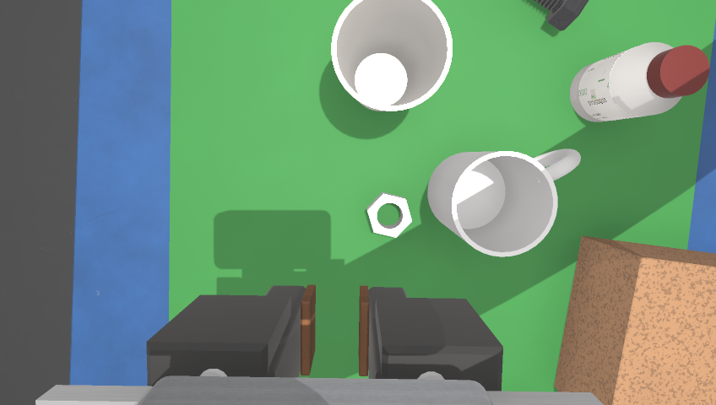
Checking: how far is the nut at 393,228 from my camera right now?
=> Approximately 0.373 meters.
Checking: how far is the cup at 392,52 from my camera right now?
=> Approximately 0.365 meters.
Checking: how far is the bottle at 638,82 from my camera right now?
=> Approximately 0.300 meters.
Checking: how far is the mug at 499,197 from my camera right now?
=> Approximately 0.384 meters.
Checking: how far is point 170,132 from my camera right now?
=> Approximately 0.381 meters.
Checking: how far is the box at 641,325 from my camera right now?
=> Approximately 0.314 meters.
